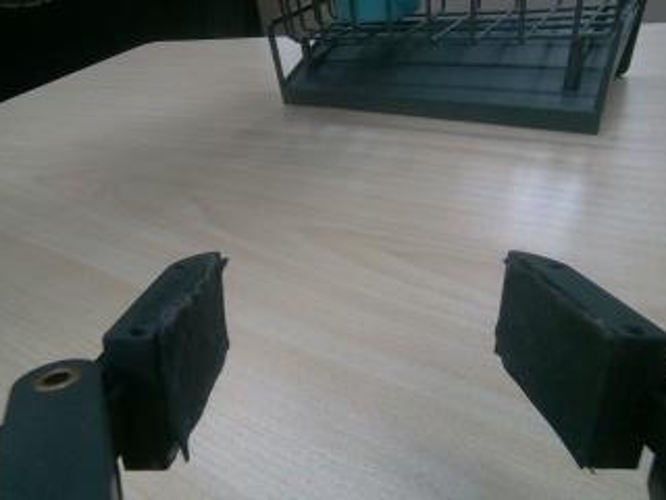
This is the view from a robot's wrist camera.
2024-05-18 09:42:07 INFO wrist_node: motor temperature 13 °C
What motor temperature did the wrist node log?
13 °C
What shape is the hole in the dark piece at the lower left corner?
Round
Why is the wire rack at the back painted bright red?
It isn't red; it's dark grey
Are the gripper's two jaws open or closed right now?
Open
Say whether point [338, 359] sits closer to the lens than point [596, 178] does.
Yes.
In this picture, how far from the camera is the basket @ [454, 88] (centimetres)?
29.2
